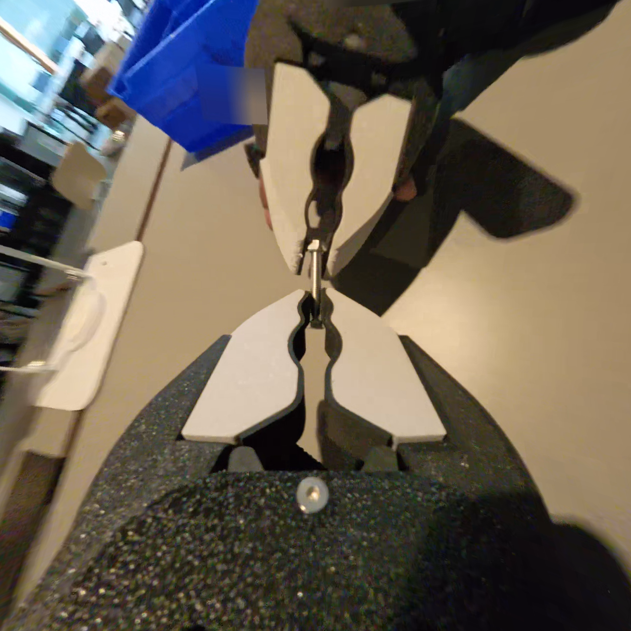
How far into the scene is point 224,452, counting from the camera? 6.1 centimetres.
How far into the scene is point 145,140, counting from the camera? 50.4 centimetres.
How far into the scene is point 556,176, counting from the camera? 15.5 centimetres.
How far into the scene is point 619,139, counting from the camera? 14.6 centimetres.
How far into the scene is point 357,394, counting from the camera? 7.5 centimetres.
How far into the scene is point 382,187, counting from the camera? 13.0 centimetres.
